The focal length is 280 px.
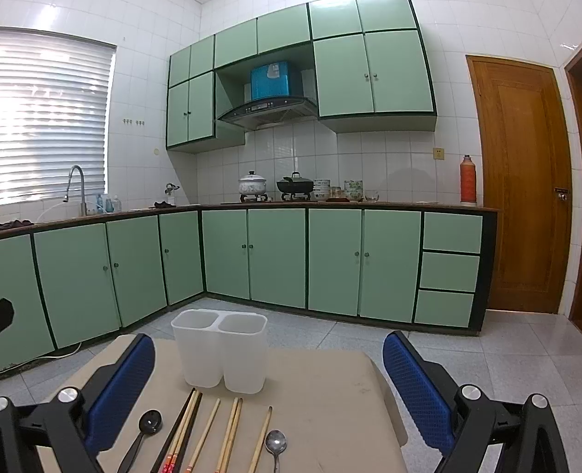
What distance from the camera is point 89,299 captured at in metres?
1.327

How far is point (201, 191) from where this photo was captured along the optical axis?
9.646 feet

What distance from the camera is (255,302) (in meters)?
2.127

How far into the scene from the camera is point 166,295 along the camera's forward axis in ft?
6.296

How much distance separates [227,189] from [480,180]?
91.01 inches

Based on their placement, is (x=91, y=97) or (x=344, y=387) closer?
(x=344, y=387)

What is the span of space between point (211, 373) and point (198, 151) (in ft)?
9.003

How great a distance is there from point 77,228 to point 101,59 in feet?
5.383

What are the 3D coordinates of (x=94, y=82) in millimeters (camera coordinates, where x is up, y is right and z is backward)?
(1337, -1601, -1679)

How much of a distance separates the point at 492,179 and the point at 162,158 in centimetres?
289.1

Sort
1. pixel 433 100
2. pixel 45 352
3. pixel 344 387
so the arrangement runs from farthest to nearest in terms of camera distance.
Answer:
1. pixel 433 100
2. pixel 45 352
3. pixel 344 387

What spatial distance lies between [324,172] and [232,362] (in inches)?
82.13

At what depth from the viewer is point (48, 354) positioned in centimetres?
106.4

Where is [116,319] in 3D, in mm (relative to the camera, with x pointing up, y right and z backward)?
(-517, -1099, -1485)

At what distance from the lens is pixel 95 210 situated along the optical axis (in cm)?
183.7

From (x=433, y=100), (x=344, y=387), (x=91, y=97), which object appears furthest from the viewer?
(x=91, y=97)

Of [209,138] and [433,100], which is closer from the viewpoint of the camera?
[433,100]

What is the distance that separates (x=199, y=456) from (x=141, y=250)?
67.00 inches

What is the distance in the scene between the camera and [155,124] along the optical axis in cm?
234.9

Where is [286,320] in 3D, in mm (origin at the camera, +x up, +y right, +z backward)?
(-574, -27, -1868)

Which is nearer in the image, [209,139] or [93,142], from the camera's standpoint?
[93,142]

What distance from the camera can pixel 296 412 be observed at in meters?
0.368

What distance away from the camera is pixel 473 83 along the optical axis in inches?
64.51
